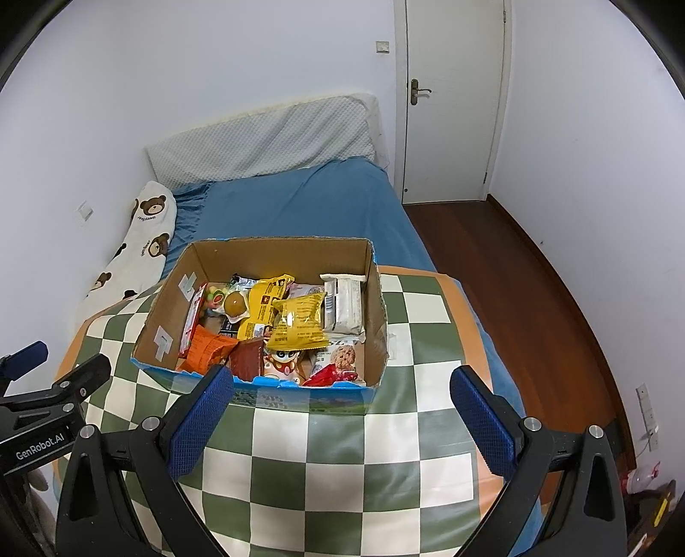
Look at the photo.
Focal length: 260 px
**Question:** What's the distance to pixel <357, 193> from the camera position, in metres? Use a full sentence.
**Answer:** Pixel <357, 193> lies at roughly 1.277 m from the camera.

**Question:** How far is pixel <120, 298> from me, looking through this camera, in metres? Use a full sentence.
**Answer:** Relative to the camera, pixel <120, 298> sits at a depth of 0.837 m.

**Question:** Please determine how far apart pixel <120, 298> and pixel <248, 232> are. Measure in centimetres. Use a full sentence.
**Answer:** Taking depth into account, pixel <120, 298> and pixel <248, 232> are 67.5 cm apart.

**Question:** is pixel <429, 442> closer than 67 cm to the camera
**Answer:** Yes.

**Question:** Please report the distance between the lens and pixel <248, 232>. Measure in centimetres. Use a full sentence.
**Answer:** Looking through the camera, pixel <248, 232> is about 116.1 cm away.

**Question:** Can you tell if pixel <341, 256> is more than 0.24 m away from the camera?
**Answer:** Yes.

